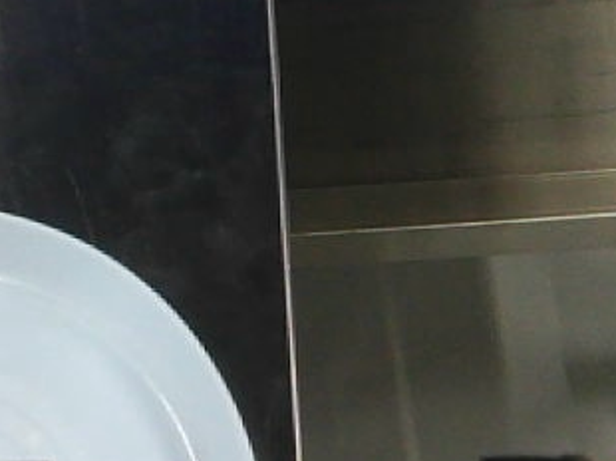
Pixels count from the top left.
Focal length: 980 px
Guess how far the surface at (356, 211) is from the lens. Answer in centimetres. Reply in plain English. The camera is separated from the surface at (356, 211) by 74.8 cm.
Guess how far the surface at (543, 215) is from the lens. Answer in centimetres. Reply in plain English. The camera is separated from the surface at (543, 215) by 73.6 cm.
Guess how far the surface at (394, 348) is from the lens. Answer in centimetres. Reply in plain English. The camera is separated from the surface at (394, 348) by 116.1 cm.
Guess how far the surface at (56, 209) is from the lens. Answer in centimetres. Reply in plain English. The camera is separated from the surface at (56, 209) by 27.9 cm.
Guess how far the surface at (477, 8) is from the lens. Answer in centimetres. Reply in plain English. The camera is separated from the surface at (477, 8) by 85.7 cm.
